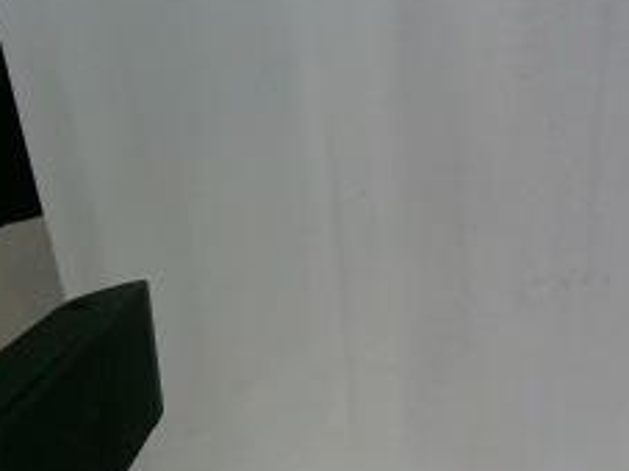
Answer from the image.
<question>How far does point (x=627, y=411) lie from the point of view of this shot? Report lengths in mm.</question>
<answer>305 mm</answer>
<question>Give me the direct distance from point (x=627, y=411) to point (x=356, y=225). Report lengths in mm.</question>
<answer>179 mm</answer>
<question>is point (x=1, y=331) further away than 570 mm from cam
Answer yes or no.</question>
<answer>yes</answer>
<question>What's the depth to point (x=162, y=234)? Report lengths in mm.</question>
<answer>306 mm</answer>
<question>Camera-wise, point (x=220, y=6) or point (x=405, y=455), which is closer?</question>
<answer>point (x=220, y=6)</answer>
<question>Length of the straight line joining point (x=1, y=331) and point (x=162, y=234)? Report lengths in mm.</question>
<answer>1060 mm</answer>
<question>Need depth of point (x=356, y=225) from the camera. Report lengths in mm.</question>
<answer>294 mm</answer>
<question>How far do you reckon point (x=220, y=6) is from point (x=525, y=367)? Report lengths in mm.</question>
<answer>229 mm</answer>
